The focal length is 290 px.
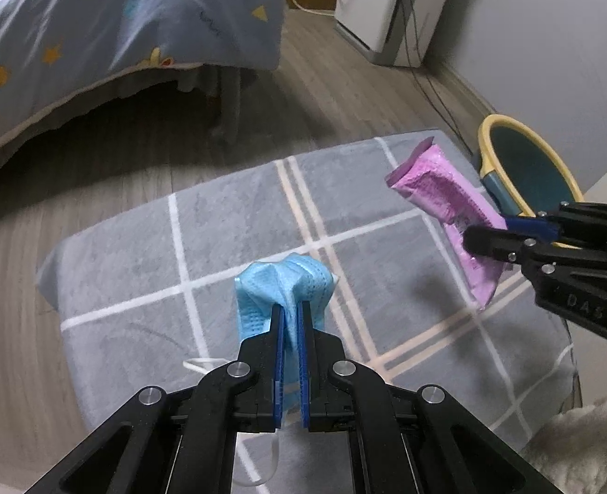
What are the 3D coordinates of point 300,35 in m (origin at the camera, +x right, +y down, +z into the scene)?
(-0.004, -0.846, 0.919)

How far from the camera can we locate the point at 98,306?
0.207 metres

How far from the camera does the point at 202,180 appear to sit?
553 millimetres

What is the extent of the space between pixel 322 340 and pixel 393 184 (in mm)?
118

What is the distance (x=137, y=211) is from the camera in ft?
0.826

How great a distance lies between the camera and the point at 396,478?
0.040 metres

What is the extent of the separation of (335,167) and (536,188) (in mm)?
443

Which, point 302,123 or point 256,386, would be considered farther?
point 302,123

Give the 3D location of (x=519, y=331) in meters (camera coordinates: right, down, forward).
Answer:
(0.240, 0.093, 0.240)

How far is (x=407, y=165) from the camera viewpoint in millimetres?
170

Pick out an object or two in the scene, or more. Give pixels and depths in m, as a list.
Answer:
- blue face mask [283,284]: 0.115 m

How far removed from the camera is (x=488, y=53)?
63.7 centimetres

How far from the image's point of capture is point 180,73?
1.473ft

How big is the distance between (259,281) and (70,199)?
65.7cm

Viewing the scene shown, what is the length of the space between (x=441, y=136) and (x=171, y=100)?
688 mm

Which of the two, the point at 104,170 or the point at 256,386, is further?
the point at 104,170

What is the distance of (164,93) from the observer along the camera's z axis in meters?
0.671

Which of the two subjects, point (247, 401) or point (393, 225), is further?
point (393, 225)
